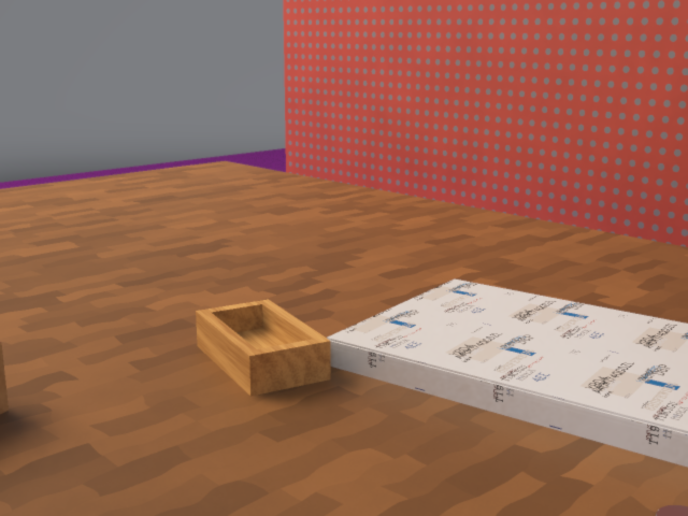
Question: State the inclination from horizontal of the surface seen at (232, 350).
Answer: approx. 89°

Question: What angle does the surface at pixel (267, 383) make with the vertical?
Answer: approx. 0°

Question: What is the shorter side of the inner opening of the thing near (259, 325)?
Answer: approx. 3 centimetres

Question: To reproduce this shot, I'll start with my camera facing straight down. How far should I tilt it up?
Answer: approx. 75°

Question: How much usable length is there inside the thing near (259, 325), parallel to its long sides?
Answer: approx. 6 centimetres

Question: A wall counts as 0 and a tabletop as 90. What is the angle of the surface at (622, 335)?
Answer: approx. 90°

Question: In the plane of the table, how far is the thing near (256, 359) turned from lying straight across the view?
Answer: approx. 62°

